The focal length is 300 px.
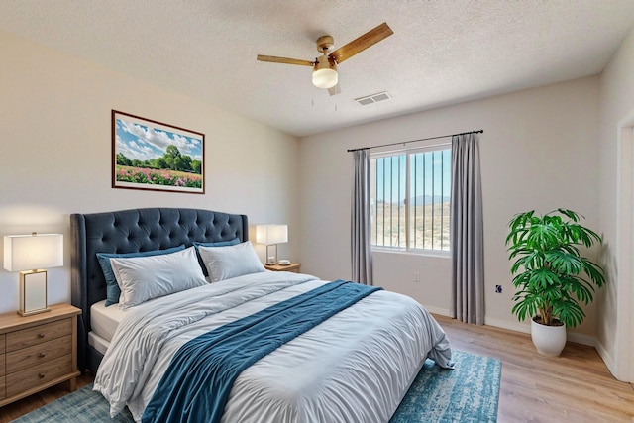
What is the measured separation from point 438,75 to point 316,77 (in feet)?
4.85

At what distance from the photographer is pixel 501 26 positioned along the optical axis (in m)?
2.15

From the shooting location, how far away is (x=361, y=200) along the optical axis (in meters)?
4.39

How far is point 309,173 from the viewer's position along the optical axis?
5.04 meters

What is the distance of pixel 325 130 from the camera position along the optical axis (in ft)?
15.6

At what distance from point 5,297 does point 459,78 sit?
4.26 m

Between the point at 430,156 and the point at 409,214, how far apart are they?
83 centimetres

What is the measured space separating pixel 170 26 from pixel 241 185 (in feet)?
7.21

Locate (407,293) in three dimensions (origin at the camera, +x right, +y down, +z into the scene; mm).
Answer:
(1239, 1124, 4098)

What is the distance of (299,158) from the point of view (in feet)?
17.0

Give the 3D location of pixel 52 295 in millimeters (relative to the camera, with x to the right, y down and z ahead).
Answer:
(-2148, 685, 2439)

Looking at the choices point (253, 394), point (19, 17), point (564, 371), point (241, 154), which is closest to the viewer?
point (253, 394)

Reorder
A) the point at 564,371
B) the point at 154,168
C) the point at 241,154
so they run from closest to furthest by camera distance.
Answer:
the point at 564,371
the point at 154,168
the point at 241,154

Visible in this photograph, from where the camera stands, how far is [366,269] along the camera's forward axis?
4.36 meters

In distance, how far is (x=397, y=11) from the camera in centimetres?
200

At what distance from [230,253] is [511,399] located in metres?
2.74

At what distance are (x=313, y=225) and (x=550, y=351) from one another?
3308 millimetres

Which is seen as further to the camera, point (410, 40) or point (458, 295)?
point (458, 295)

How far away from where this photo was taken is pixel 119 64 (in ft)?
8.82

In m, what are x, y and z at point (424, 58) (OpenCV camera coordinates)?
(0.93, -1.32, 2.59)

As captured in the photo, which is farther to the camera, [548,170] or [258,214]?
[258,214]

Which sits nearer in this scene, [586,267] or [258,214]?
[586,267]

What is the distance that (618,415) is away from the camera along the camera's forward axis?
6.41 ft
